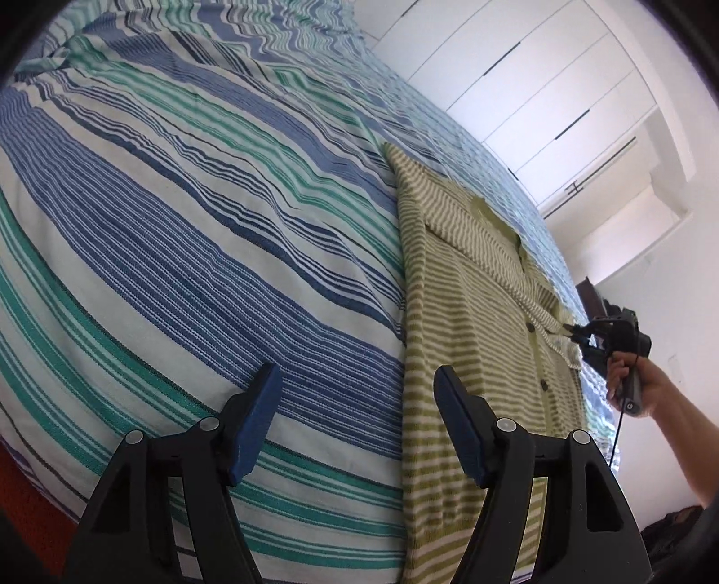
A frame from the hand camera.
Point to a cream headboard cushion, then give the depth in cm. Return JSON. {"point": null, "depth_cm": null}
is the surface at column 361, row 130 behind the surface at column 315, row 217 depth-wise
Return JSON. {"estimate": true}
